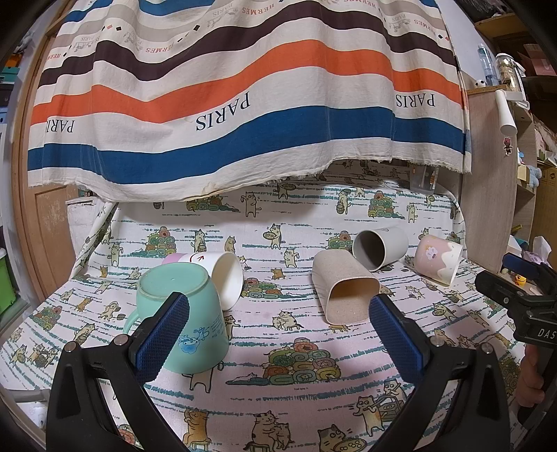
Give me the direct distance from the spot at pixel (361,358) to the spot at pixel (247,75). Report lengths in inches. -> roughly 18.5 inches
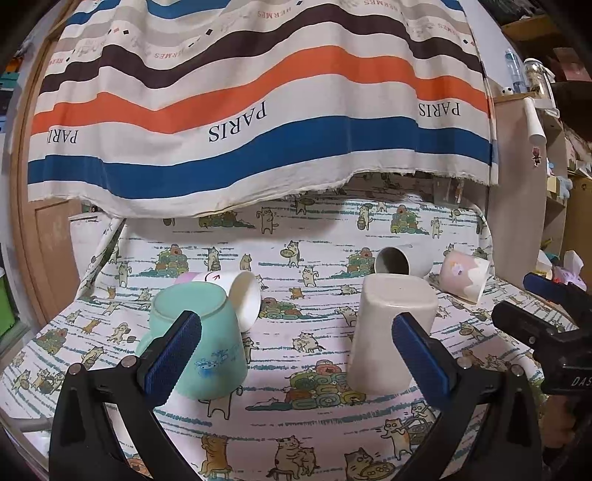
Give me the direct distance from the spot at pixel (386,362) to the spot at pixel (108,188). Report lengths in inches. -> roughly 20.1 inches
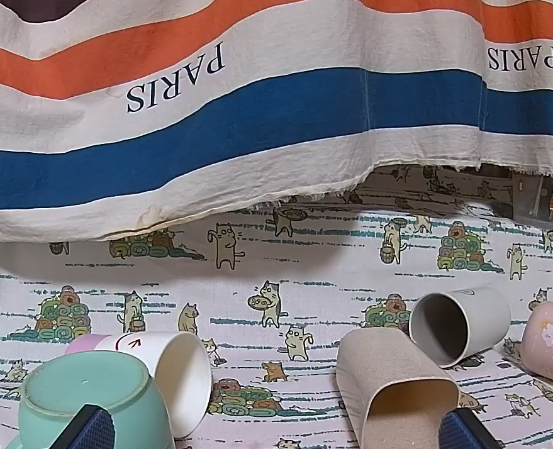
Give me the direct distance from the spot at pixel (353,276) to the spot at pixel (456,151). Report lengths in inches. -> roughly 7.4 inches
